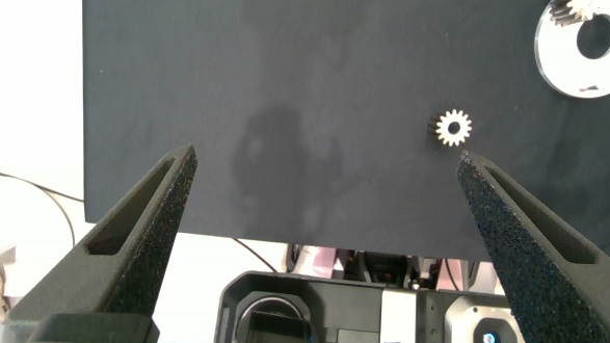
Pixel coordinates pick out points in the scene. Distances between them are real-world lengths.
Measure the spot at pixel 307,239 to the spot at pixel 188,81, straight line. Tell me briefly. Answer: Just about 9.5 in.
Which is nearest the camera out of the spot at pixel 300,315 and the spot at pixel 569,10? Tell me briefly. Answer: The nearer one is the spot at pixel 569,10.
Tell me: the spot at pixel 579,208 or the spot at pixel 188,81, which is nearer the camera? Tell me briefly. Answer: Pretty sure it's the spot at pixel 188,81.
